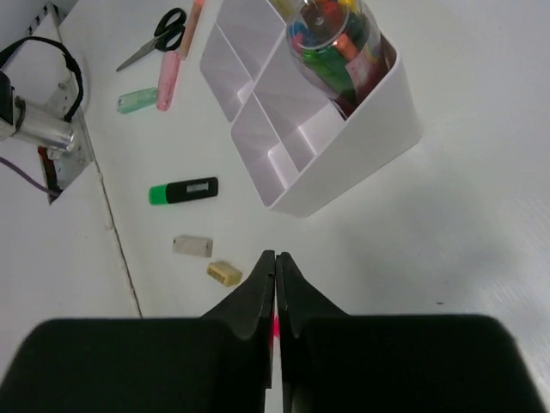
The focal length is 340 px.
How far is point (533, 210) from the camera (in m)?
0.258
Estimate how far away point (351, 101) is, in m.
0.220
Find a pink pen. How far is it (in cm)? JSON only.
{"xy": [170, 60], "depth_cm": 47.3}
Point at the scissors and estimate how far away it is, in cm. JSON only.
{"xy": [167, 32], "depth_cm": 49.3}
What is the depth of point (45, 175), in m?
0.598
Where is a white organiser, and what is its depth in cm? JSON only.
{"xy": [301, 135], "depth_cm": 36.4}
